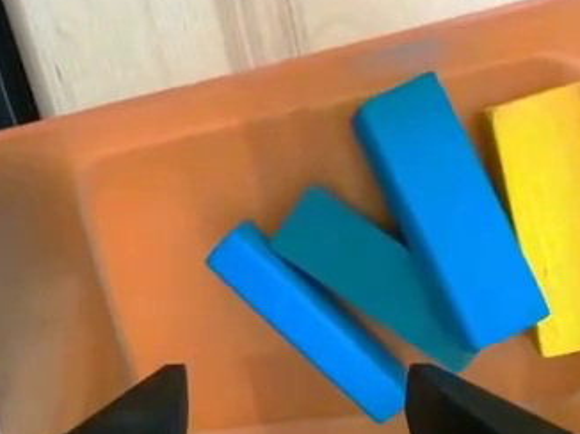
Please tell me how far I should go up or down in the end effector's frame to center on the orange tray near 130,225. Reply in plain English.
I'd say 0.7 cm up.
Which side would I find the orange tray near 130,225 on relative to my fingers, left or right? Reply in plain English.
Confirmed: left.
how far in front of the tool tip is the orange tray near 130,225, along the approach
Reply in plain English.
Something like 10.5 cm.
